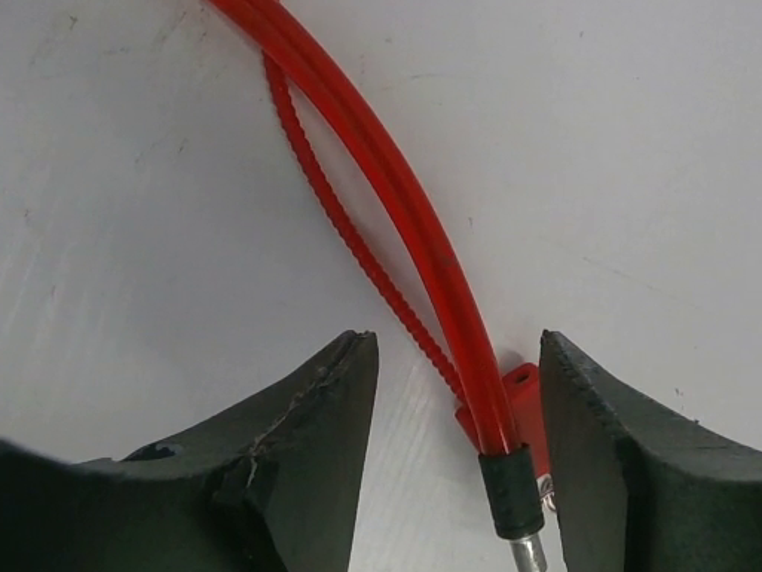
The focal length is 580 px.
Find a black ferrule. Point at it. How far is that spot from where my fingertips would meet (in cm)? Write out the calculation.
Where the fingertips would meet: pixel (455, 344), depth ≈ 14.9 cm
Black ferrule: pixel (510, 483), depth ≈ 17.6 cm
Forward = object depth − fingertip depth = 17.6 − 14.9 = 2.7 cm
Right of the fingertips ≈ 1.7 cm
Down from the fingertips ≈ 4.6 cm
Total distance = √(forward² + right² + down²) = √(2.7² + 1.7² + 4.6²) = 5.6 cm
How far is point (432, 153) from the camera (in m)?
0.194
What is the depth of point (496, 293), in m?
0.206
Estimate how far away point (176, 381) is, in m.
0.174
